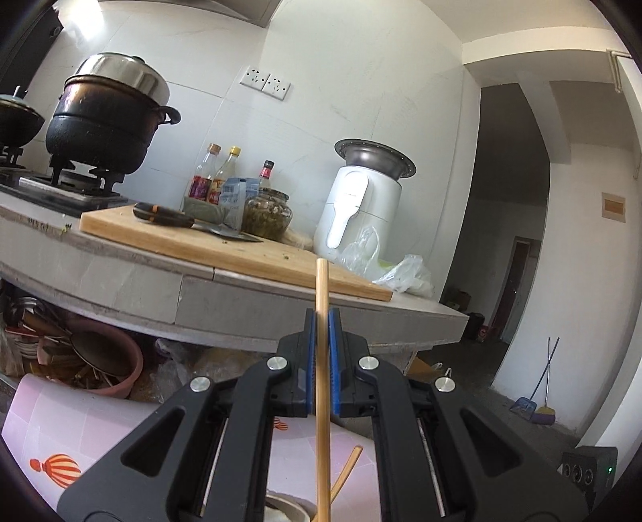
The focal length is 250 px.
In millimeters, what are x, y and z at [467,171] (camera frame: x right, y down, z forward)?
(935, -540, 1331)

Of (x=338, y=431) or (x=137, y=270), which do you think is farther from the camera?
(x=338, y=431)

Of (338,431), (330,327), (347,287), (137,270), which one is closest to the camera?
(330,327)

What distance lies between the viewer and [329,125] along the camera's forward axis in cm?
84.8

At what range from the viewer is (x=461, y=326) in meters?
0.513

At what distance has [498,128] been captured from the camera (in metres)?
2.436

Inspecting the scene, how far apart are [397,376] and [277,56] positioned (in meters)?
1.011

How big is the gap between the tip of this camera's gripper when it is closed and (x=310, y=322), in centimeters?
2.4

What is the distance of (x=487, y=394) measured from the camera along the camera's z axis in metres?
1.649

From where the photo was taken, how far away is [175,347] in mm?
477

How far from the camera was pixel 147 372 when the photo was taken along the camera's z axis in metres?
0.401

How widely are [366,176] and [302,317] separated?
1.603 ft

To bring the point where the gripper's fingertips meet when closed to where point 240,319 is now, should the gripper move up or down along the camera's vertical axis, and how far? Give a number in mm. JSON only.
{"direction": "down", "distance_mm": 35}

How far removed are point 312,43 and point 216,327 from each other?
1.059 m

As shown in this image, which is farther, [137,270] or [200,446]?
[137,270]

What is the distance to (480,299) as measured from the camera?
395.9 cm

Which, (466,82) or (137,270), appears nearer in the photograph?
(137,270)

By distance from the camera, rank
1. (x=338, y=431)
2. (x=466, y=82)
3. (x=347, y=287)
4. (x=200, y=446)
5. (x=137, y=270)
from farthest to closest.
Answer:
1. (x=466, y=82)
2. (x=338, y=431)
3. (x=347, y=287)
4. (x=137, y=270)
5. (x=200, y=446)

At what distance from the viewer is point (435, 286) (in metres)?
1.360

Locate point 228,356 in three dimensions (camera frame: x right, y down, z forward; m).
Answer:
(-0.199, 0.215, 0.466)

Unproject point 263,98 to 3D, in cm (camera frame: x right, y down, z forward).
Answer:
(-20.6, -54.1, 71.1)

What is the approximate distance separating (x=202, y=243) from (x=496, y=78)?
213.4 cm

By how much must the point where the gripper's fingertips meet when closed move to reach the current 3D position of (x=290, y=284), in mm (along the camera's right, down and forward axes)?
(-38, 0, 158)

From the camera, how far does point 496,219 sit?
3.982m

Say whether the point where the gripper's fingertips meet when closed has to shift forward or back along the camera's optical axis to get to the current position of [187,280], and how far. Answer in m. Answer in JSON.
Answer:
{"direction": "forward", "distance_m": 0.089}

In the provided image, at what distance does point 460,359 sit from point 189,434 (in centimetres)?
325.8

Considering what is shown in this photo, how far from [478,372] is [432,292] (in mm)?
2522
